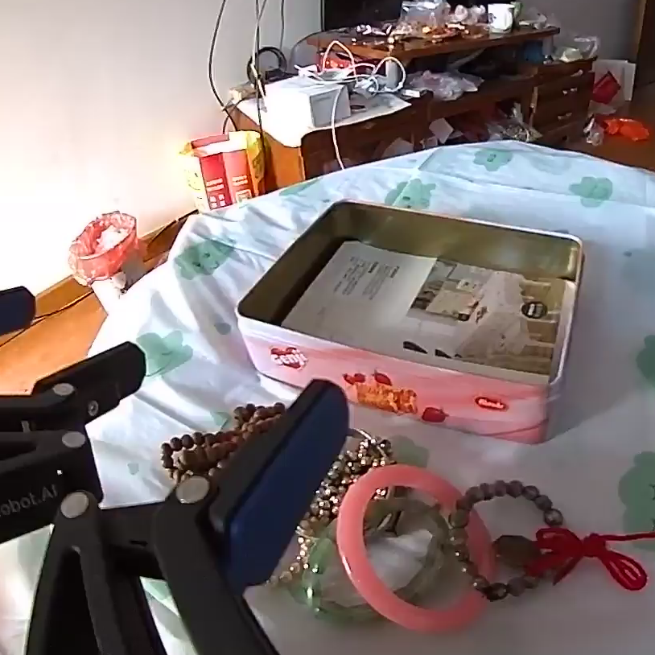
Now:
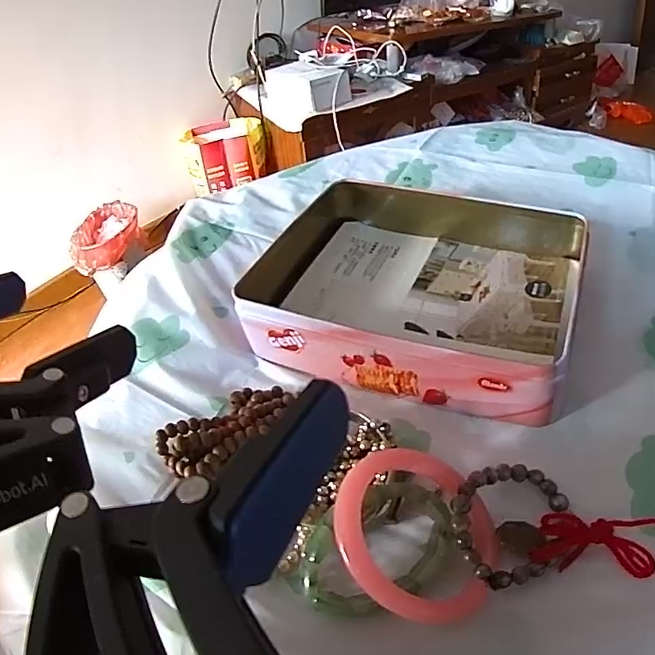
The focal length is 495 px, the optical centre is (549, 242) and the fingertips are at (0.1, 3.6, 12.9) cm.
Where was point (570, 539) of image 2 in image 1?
[564, 552]
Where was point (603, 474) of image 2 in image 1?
[597, 490]
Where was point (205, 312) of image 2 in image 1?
[208, 328]
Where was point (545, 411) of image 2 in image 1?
[541, 429]
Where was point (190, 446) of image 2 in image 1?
[195, 460]
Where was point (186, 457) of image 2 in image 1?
[191, 470]
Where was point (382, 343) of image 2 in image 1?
[382, 362]
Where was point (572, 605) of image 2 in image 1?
[566, 616]
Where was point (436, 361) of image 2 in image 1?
[434, 380]
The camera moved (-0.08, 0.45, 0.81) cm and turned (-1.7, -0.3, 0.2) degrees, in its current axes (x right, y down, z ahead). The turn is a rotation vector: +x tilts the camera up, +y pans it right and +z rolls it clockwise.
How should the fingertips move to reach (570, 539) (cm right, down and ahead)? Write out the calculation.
In image 1: (564, 552)
Lens distortion: too large to triangulate
Depth by eye ~ 18.7 cm
Right of the camera ~ 0.9 cm
Down from the camera ~ 12.9 cm
From the fingertips = (right, down, depth) - fingertips = (0.9, 12.9, 18.7) - (0.1, 3.6, 12.9) = (0.8, 9.3, 5.8) cm
Between the fingers? no
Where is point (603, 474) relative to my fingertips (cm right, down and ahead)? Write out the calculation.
In image 1: (597, 490)
Lens distortion: too large to triangulate
Depth by eye ~ 22.7 cm
Right of the camera ~ 2.7 cm
Down from the camera ~ 11.6 cm
From the fingertips = (right, down, depth) - fingertips = (2.7, 11.6, 22.7) - (0.1, 3.6, 12.9) = (2.6, 8.0, 9.8) cm
Between the fingers? no
